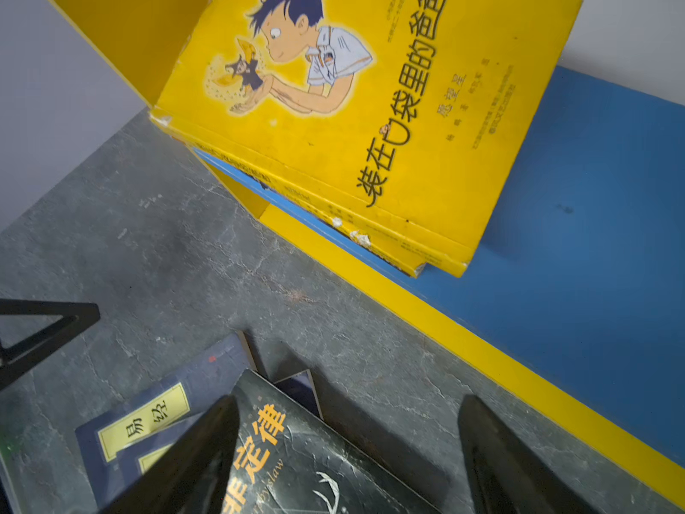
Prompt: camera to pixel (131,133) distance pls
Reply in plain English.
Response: Along the camera's viewing axis, pixel (131,133) is 47.1 cm out.

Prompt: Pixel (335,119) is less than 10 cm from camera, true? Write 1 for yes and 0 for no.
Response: 0

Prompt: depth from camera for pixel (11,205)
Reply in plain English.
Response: The distance between the lens and pixel (11,205) is 45.5 cm.

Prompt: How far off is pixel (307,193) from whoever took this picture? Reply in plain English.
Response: The z-distance from the camera to pixel (307,193) is 14.9 cm.

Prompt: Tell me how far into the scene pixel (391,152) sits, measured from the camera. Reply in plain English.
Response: The range from the camera to pixel (391,152) is 13.8 cm.

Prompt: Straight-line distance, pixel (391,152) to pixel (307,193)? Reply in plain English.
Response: In the real scene, pixel (391,152) and pixel (307,193) are separated by 4.6 cm, point to point.

